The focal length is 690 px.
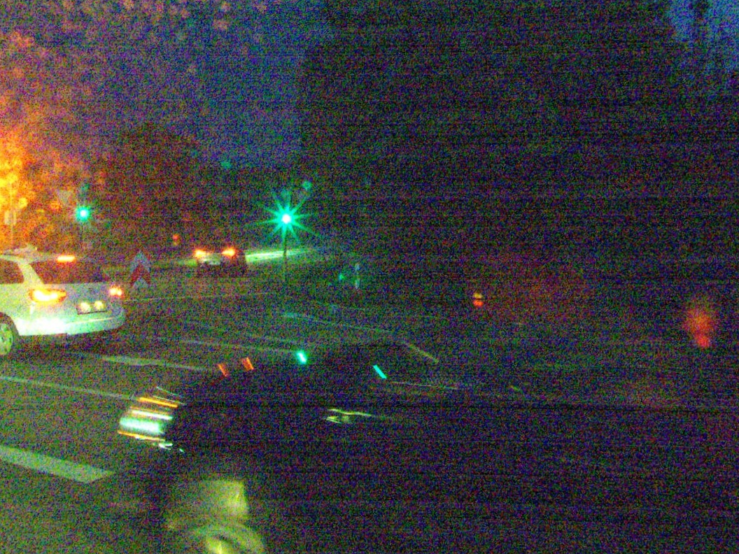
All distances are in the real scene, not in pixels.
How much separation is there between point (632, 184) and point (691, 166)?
133 centimetres

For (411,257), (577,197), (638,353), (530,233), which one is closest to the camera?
(638,353)

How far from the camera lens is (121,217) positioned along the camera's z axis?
5839 cm

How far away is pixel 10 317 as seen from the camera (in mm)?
8753

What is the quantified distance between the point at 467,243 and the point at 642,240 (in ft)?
16.7

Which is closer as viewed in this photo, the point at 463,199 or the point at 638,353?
the point at 638,353

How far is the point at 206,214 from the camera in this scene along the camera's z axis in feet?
227

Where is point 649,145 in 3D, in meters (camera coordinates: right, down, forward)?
(6.92, -3.19, 17.71)

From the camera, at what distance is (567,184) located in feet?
59.5

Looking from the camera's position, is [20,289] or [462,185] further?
[462,185]

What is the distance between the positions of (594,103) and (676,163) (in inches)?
135

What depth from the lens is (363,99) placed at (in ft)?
73.5

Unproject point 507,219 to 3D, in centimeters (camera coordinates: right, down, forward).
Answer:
(381, -155, 1962)

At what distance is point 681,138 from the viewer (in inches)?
728

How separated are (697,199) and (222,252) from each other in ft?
63.3

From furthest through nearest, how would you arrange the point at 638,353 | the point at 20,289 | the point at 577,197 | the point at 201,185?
the point at 201,185
the point at 577,197
the point at 20,289
the point at 638,353

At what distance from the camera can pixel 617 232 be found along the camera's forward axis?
1762 cm

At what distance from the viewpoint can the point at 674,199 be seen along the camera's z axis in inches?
660

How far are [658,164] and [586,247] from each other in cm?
257

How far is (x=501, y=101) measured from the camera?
18.3 meters

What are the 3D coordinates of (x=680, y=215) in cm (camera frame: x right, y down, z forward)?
(727, -143, 1682)

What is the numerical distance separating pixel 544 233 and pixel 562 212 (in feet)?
2.51
